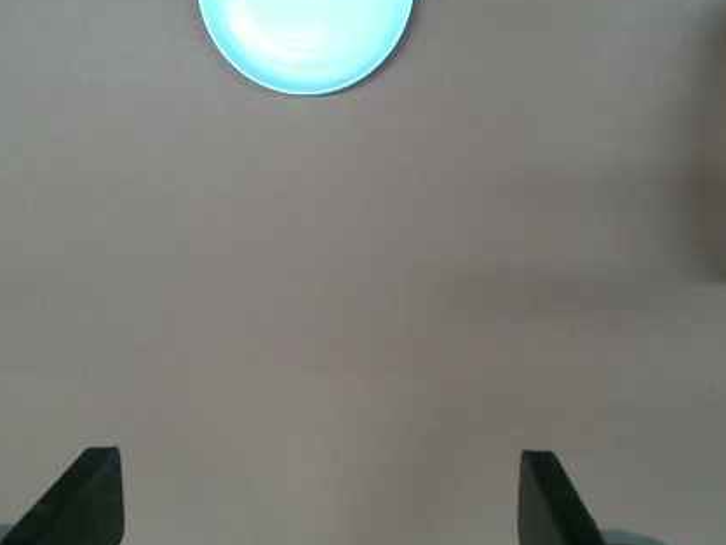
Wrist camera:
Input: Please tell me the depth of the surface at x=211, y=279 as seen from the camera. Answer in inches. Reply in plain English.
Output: The z-distance from the camera to the surface at x=211, y=279 is 25.4 in.
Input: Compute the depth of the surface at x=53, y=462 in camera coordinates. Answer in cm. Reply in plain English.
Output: The surface at x=53, y=462 is at a depth of 70.5 cm.
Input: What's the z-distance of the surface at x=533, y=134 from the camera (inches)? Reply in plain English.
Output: The estimated depth of the surface at x=533, y=134 from the camera is 23.3 in.
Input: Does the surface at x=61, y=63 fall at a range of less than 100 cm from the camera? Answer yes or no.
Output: yes
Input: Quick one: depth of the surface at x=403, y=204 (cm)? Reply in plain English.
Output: In this image, the depth of the surface at x=403, y=204 is roughly 61.6 cm.
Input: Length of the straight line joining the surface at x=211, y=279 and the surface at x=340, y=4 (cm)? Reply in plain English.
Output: The straight-line distance between the surface at x=211, y=279 and the surface at x=340, y=4 is 27.9 cm.
